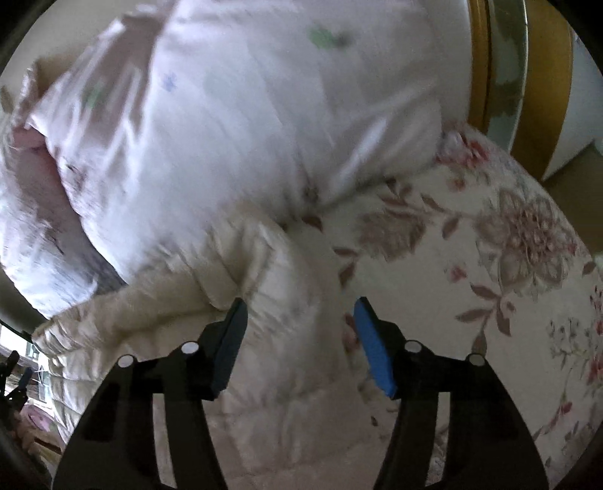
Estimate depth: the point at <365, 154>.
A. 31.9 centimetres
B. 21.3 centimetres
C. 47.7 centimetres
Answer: B
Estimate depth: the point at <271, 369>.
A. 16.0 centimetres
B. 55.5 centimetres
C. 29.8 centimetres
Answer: A
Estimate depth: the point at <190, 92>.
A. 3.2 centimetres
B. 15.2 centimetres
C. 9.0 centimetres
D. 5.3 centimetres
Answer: B
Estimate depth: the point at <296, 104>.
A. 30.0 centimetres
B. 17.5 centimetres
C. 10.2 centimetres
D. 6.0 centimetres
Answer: B
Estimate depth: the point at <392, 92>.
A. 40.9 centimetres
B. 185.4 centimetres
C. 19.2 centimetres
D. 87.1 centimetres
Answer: C
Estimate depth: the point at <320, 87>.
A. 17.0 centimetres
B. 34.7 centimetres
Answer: A
